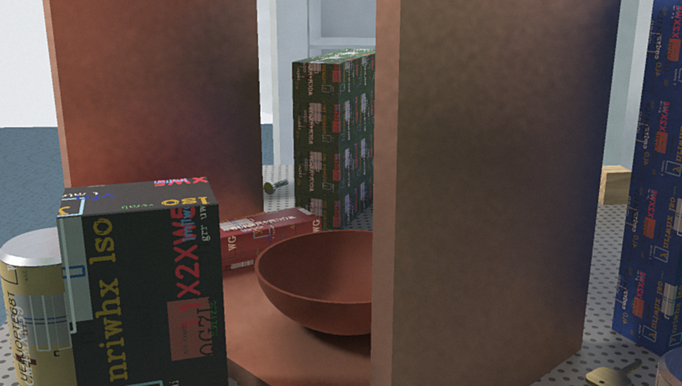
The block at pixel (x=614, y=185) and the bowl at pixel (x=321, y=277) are 19.8 inches apart.
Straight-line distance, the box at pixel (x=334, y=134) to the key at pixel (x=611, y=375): 16.1 inches.
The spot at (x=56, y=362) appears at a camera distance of 20.0 inches.
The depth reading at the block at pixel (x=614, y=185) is 37.4 inches.
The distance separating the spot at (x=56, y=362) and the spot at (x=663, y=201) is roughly 18.9 inches.
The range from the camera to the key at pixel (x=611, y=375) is 21.2 inches.
